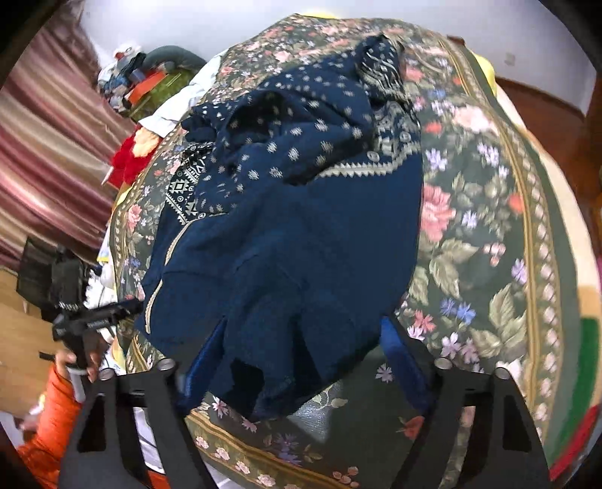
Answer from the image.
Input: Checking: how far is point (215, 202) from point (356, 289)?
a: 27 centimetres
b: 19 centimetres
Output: b
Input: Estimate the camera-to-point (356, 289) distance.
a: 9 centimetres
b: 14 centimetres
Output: b
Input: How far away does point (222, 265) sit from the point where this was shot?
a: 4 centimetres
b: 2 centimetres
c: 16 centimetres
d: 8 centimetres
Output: c
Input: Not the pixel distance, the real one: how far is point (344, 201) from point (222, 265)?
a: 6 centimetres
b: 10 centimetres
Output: b
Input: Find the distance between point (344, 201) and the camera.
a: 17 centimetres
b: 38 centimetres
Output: a
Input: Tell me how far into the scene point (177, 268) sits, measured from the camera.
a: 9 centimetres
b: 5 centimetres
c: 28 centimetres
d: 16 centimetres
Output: d
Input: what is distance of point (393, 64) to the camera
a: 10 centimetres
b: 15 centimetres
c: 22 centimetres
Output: c
